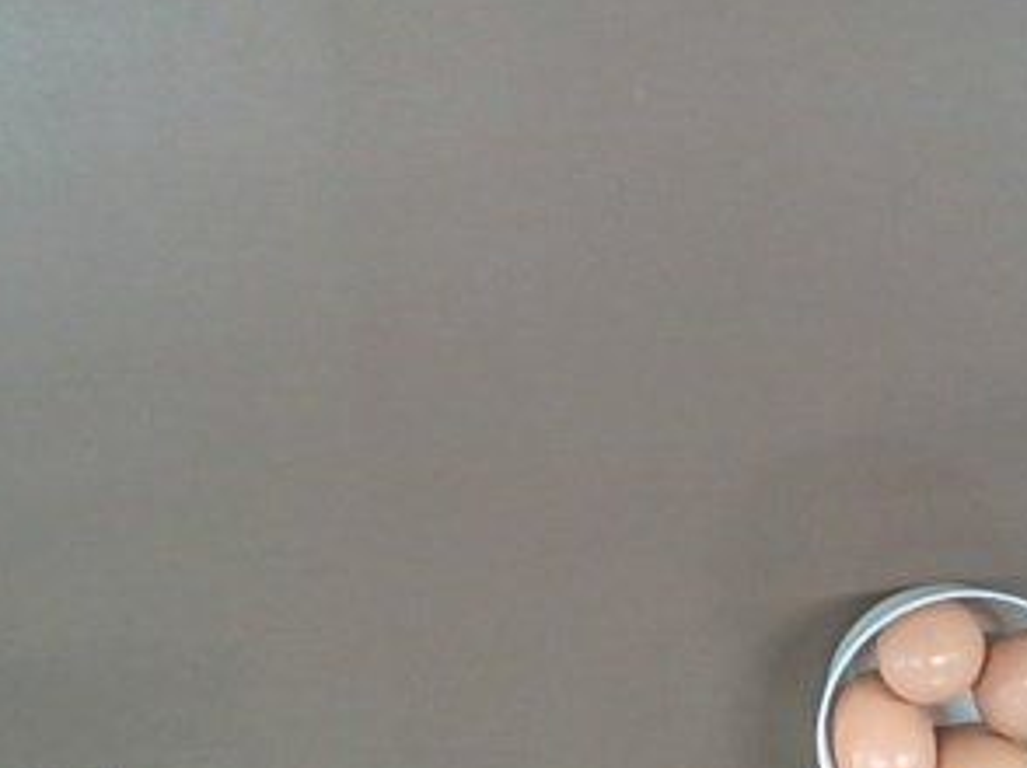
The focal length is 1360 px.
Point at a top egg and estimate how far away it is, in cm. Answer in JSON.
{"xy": [930, 651], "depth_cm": 53.5}
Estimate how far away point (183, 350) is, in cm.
56.7
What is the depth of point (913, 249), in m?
0.56
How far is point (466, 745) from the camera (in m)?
0.59
